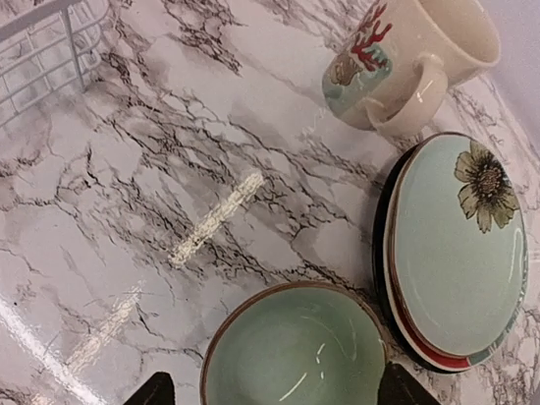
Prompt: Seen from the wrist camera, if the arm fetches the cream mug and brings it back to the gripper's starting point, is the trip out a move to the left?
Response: No.

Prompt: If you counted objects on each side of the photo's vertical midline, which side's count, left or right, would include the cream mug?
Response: Right.

